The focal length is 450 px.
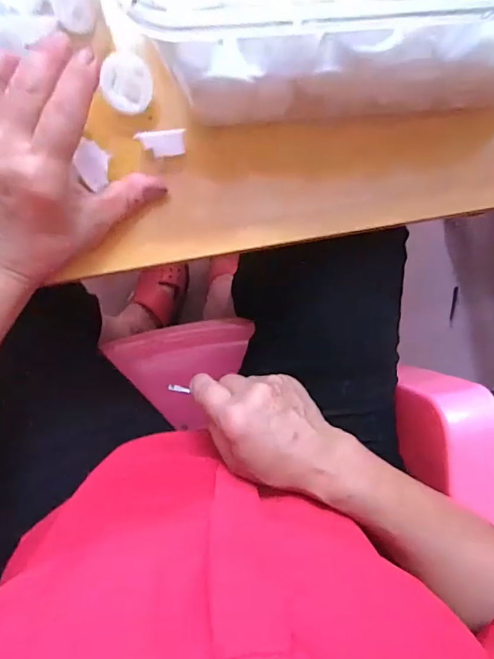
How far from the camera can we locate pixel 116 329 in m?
0.694

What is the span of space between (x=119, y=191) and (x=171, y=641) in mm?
259

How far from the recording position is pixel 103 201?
11.91 inches

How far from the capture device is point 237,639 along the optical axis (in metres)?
0.189

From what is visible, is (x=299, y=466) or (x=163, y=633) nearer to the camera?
(x=163, y=633)

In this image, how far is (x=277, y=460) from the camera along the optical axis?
0.302 meters

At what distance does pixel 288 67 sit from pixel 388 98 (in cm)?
9.0

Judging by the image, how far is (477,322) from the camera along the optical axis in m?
0.863

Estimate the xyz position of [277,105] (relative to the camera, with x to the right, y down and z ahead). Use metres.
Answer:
(0.021, -0.146, 0.311)

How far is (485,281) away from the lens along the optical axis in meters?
0.846

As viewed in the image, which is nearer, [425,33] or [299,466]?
[425,33]

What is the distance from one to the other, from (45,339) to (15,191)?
0.229 metres

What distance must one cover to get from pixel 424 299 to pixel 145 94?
2.201ft

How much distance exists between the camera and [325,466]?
11.96 inches

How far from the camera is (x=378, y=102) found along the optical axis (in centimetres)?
31.6

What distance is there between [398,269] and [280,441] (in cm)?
20.6

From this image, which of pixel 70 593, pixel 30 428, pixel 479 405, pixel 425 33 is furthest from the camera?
pixel 30 428

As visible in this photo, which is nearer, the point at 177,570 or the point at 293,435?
the point at 177,570

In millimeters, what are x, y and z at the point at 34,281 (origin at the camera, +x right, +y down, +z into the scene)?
(-134, -29, 301)

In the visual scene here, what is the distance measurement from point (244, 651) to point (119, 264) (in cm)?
25.3

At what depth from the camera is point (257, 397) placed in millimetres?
308

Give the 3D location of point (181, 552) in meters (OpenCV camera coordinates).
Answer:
(-0.035, 0.120, 0.234)

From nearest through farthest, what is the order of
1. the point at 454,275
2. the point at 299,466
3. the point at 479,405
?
the point at 299,466 < the point at 479,405 < the point at 454,275
